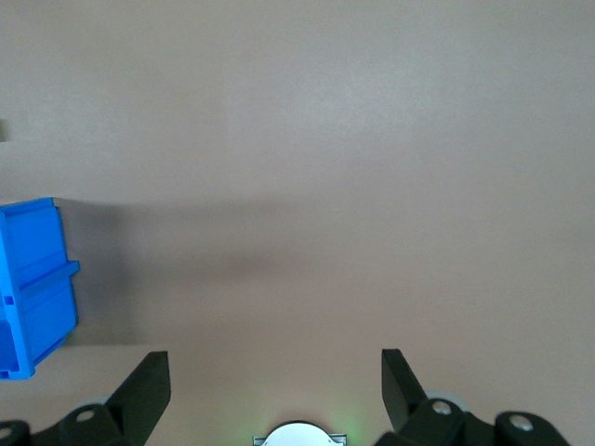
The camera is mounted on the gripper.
Please verify whether the lens is less than 120 centimetres from the spot at pixel [87, 225]. True or false? True.
Please verify whether the lens is less than 30 centimetres from the spot at pixel [221, 419]. True or false? False.
Please verify whether the lens is less than 30 centimetres from the spot at pixel [295, 293]. True or false? False.
Please verify whether the lens is less than 40 centimetres from the spot at pixel [424, 163]. True or false? False.
Please verify whether the lens is less than 100 centimetres from the spot at pixel [361, 214]. True or false? True.
Please verify whether the lens is less than 200 centimetres from the spot at pixel [279, 238]. True or false? True.
Length of the straight line joining the spot at pixel [87, 225] and the spot at pixel [295, 293]? (Unit: centimeters) Write numbers in words. Thirty-nine centimetres.
Could you estimate how far the spot at pixel [244, 406] is from the camera? (Unit: centimeters) Write numbers in words. Seventy centimetres.
